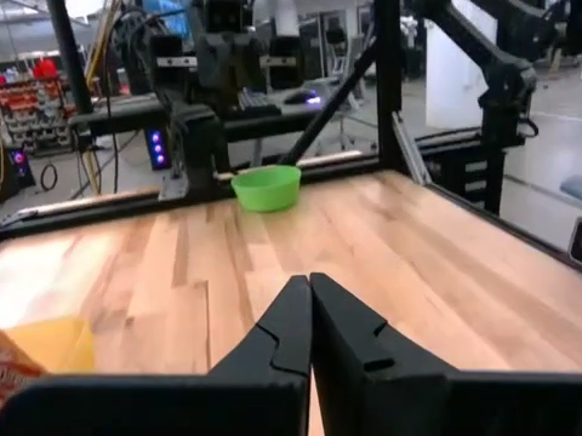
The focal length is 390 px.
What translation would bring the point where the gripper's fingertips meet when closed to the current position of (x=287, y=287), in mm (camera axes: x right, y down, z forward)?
(-5, -3, -14)

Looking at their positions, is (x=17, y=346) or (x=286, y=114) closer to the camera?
(x=17, y=346)

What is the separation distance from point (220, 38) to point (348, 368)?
46.6cm

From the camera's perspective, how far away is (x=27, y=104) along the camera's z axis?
4653mm

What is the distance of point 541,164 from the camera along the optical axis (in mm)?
3015

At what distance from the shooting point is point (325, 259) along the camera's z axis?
0.476m

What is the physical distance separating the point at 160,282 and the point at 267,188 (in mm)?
228

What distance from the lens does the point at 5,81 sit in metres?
4.471

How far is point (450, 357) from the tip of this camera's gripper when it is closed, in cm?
24.9

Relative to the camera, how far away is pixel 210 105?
0.636m

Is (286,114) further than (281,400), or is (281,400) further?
(286,114)

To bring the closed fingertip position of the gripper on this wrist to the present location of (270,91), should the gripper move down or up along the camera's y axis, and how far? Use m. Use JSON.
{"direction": "up", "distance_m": 0.184}

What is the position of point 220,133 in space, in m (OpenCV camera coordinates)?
(-0.125, -0.148, 0.684)

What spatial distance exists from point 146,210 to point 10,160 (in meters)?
4.666

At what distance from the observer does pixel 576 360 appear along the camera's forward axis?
0.295m

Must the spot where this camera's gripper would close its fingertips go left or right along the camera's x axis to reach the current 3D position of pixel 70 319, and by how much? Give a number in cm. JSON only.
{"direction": "left", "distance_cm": 17.6}

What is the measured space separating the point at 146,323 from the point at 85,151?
995 millimetres

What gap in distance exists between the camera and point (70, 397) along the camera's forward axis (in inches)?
1.35

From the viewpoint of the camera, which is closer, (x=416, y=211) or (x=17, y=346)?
(x=17, y=346)

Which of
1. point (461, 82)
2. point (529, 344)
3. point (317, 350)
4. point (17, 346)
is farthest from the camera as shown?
point (461, 82)

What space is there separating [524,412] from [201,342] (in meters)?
0.351

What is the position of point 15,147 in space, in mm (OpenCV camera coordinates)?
(-3169, -816, 4317)

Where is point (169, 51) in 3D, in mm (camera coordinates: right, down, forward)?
(-146, -199, 461)

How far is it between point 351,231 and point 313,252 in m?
0.071

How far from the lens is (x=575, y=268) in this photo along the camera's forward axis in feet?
1.305

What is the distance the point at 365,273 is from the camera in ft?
1.435

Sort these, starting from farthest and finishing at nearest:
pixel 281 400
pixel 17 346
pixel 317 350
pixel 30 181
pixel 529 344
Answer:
pixel 30 181 > pixel 529 344 > pixel 17 346 > pixel 317 350 > pixel 281 400
